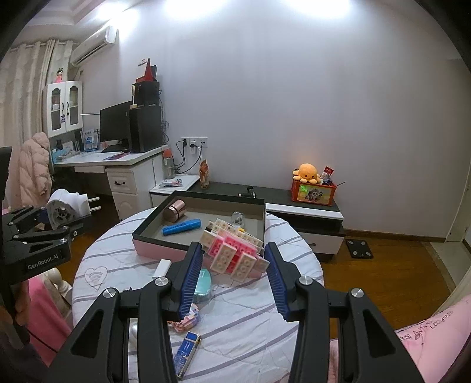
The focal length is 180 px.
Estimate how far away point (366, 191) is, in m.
1.330
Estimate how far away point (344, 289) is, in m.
1.001
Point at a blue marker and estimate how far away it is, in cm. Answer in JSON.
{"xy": [181, 227], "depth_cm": 45.1}
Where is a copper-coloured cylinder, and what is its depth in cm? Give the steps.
Location: (175, 210)
Edge pixels: (163, 220), (185, 204)
Apparent span = √((185 - 163)² + (220 - 204)²) = 27 px
Actual span ≈ 7.6 cm
Depth = focal length × actual span / apparent span = 180 × 7.6 / 27 = 50.7 cm
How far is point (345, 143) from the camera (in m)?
1.216
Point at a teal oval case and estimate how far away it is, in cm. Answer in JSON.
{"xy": [203, 283], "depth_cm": 29.0}
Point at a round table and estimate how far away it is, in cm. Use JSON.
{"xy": [264, 324], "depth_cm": 24.1}
